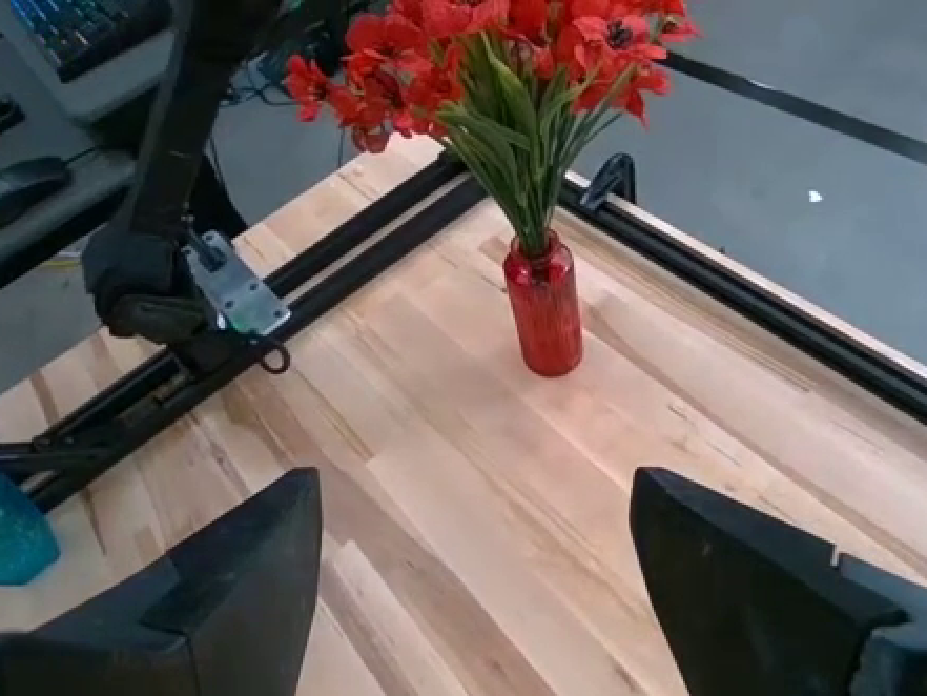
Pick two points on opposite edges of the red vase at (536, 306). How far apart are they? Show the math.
Real size ≈ 4.8 cm
Opposite edges: (514, 310), (577, 300)
Size in pixels = √((577 - 514)² + (310 - 300)²) = 64 px
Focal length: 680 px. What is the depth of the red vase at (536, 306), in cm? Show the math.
Distance from the camera = focal length · real size / size in pixels = 680 · 4.8 / 64 = 51.0 cm
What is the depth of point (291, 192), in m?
2.271
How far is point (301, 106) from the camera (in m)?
0.310
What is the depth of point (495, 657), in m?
0.458
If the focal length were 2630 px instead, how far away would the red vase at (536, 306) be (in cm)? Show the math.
Distance from the camera = focal length · real size / size in pixels = 2630 · 4.8 / 64 = 197.2 cm
